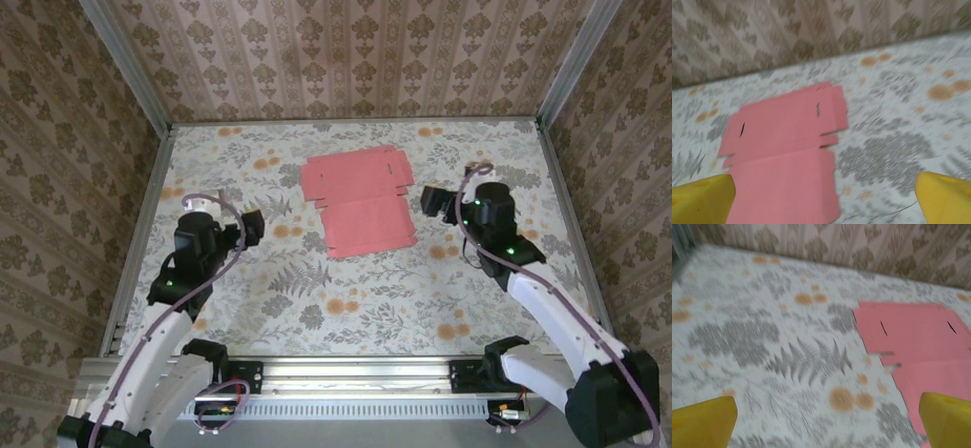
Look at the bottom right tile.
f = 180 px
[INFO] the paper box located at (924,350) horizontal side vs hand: Right
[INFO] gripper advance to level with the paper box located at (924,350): 11in
